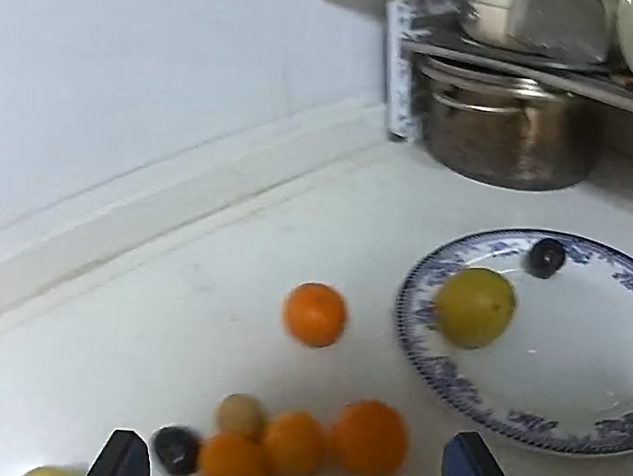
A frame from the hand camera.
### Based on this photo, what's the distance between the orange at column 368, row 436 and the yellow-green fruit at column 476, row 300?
4.4 in

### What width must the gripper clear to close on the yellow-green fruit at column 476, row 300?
2.0 in

